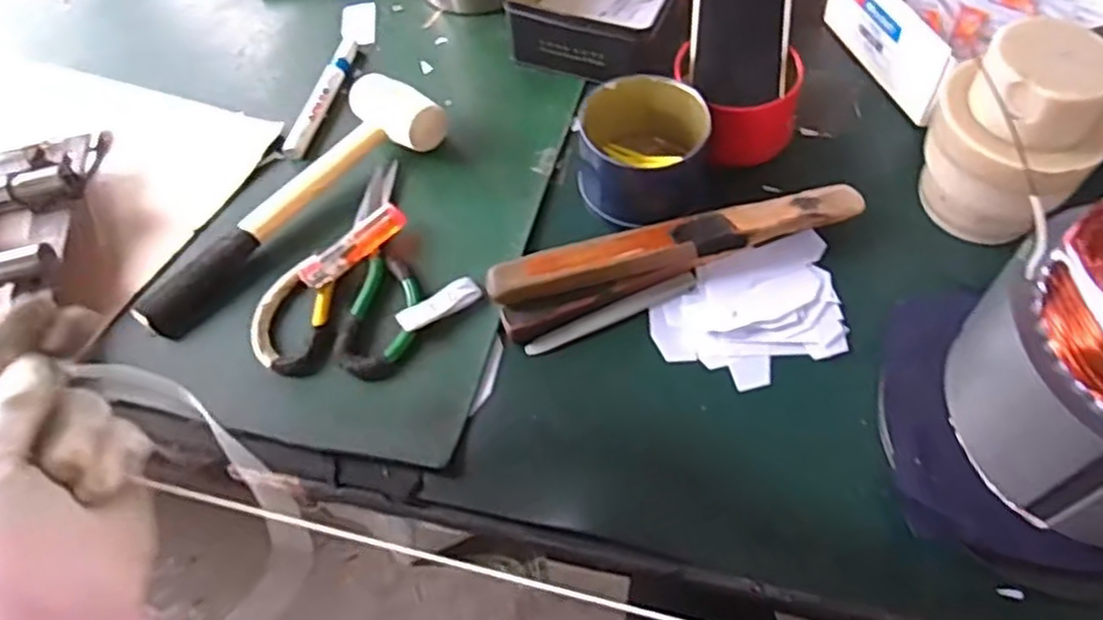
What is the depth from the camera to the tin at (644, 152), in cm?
56.3
